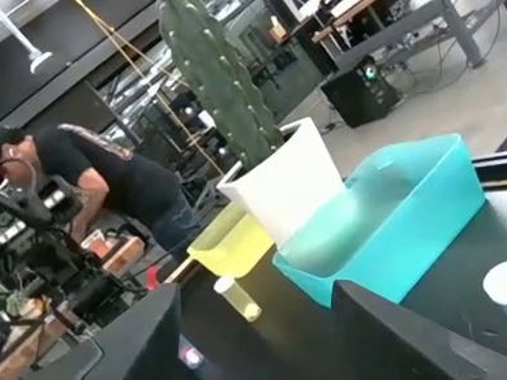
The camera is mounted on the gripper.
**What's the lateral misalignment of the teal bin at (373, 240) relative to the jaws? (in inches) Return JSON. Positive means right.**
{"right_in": 4.2}

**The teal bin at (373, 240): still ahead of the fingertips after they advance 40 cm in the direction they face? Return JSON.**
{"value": false}

